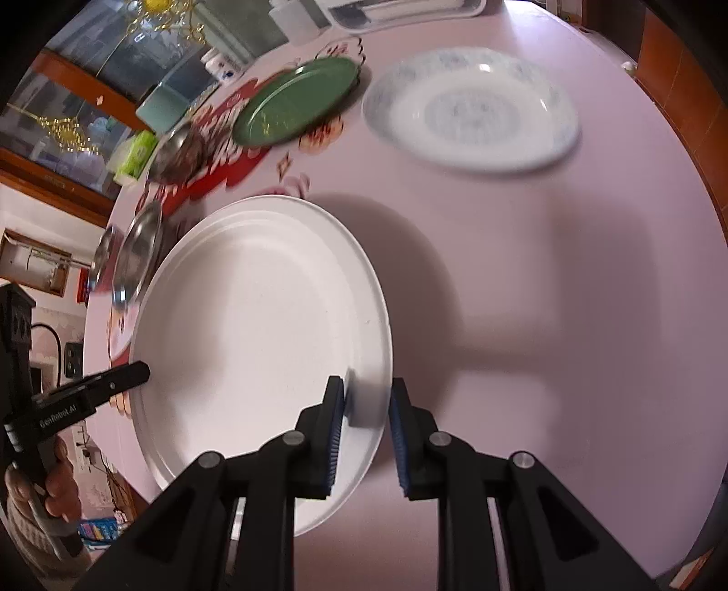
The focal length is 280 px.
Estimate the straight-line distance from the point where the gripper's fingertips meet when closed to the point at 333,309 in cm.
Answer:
4.2

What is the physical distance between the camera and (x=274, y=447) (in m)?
0.070

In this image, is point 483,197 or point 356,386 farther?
point 483,197

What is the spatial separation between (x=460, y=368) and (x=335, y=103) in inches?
10.47

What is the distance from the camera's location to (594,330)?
0.412 ft

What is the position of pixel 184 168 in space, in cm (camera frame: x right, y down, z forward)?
(-24.9, -19.9, 28.6)

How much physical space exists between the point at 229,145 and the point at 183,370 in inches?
11.95

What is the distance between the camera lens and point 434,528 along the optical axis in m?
0.135

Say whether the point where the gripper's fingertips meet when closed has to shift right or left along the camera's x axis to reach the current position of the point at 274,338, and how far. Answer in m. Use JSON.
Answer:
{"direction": "left", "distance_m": 0.054}

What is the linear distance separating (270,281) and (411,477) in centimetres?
13.5

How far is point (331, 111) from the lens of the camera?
23.9 cm

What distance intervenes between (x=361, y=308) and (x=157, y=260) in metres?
0.265

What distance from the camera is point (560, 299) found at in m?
0.138

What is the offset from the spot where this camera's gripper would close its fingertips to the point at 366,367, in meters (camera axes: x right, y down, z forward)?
(0.000, -0.014, -0.015)

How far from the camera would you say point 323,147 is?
0.228 m

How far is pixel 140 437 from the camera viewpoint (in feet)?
0.494

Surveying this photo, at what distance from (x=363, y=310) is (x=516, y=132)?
0.603ft

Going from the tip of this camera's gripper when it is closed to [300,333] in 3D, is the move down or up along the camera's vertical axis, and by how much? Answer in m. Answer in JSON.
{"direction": "up", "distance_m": 0.025}

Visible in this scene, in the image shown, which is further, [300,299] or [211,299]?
[211,299]

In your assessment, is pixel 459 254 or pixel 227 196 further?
pixel 227 196

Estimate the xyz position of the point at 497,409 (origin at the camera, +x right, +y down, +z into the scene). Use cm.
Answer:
(7.6, 5.6, 14.0)

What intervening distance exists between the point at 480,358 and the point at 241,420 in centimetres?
15.1

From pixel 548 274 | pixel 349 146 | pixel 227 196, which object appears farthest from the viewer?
pixel 227 196

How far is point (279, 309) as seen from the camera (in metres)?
0.155

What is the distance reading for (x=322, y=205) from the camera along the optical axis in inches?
8.34

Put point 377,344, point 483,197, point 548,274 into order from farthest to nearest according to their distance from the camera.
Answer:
1. point 483,197
2. point 548,274
3. point 377,344

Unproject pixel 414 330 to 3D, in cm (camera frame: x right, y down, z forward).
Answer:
(3.0, 1.1, 16.7)
